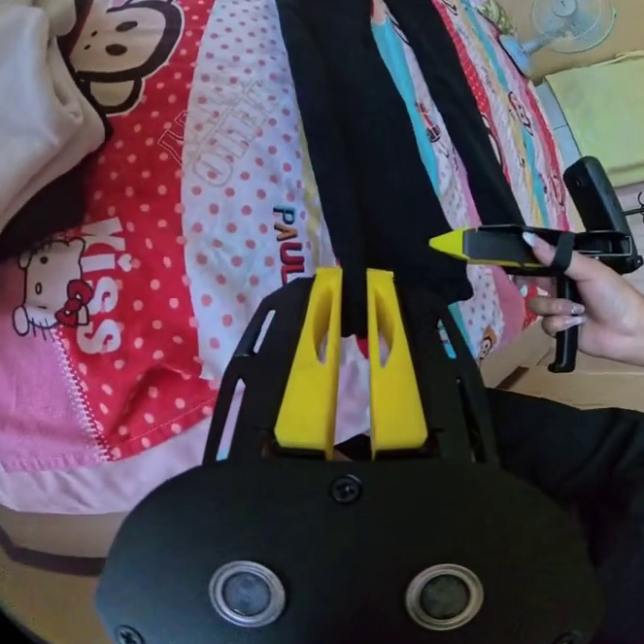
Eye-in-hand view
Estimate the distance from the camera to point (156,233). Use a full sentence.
The image puts point (156,233) at a depth of 20.3 centimetres.
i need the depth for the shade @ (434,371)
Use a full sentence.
I can't tell, because I don't see any shade.
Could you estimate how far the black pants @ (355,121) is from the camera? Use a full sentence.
The range from the camera to the black pants @ (355,121) is 26.7 centimetres.
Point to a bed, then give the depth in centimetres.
(209,121), 21.2 centimetres
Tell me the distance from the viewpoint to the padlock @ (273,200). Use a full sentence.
I don't see a padlock.
